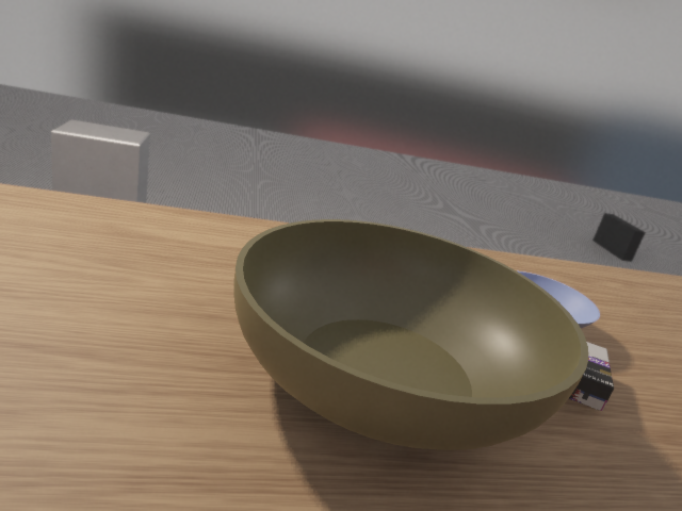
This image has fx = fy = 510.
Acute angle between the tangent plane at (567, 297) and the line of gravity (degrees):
37
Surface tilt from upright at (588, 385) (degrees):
1
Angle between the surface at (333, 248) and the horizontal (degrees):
73
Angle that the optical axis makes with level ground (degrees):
23
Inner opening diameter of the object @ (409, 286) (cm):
19.4
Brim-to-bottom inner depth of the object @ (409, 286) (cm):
5.9
